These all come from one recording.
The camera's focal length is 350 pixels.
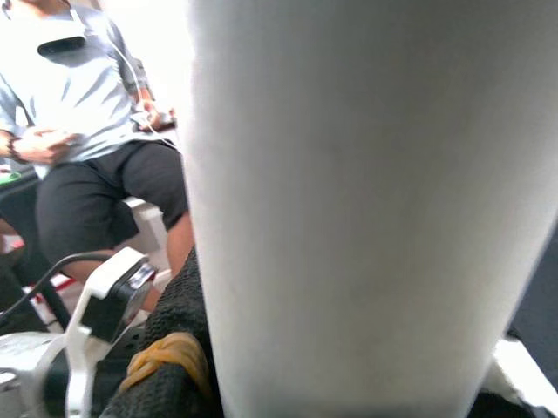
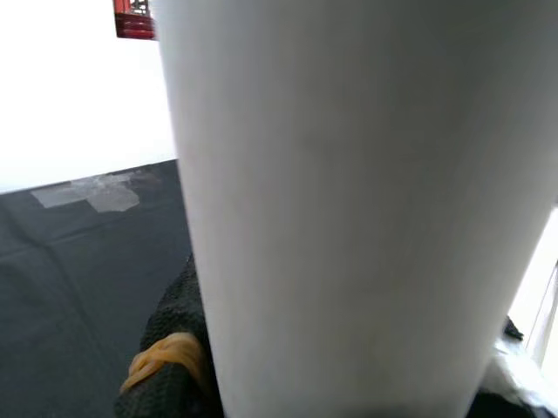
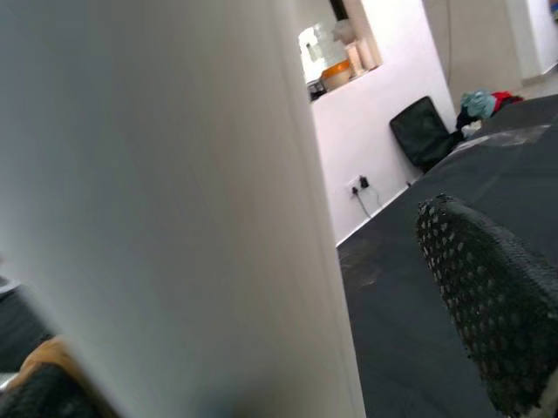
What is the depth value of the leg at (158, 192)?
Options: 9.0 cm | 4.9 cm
4.9 cm
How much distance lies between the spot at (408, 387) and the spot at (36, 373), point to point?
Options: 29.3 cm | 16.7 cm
29.3 cm
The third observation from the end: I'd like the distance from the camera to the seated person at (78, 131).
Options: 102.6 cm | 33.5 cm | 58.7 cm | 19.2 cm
102.6 cm
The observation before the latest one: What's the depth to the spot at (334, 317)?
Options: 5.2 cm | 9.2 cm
5.2 cm
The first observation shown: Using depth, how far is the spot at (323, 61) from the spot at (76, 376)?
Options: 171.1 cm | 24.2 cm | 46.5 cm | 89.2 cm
24.2 cm
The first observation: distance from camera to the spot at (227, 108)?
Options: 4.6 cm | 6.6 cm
4.6 cm
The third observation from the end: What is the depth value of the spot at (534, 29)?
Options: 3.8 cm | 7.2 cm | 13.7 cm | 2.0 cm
3.8 cm
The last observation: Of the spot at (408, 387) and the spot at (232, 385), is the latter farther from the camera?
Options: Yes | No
No
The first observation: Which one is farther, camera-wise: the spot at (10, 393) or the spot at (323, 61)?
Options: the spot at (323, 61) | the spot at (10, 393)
the spot at (10, 393)
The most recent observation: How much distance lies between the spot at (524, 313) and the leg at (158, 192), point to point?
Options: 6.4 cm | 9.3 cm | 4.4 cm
6.4 cm
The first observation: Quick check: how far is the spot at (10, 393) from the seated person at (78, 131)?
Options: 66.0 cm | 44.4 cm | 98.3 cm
98.3 cm
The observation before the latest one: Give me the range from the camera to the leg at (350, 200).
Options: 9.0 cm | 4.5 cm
4.5 cm
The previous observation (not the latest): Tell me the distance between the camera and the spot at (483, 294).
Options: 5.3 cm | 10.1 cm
5.3 cm
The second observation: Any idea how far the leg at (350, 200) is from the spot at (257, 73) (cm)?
1.9 cm
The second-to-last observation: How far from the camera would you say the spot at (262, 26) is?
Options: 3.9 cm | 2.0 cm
3.9 cm
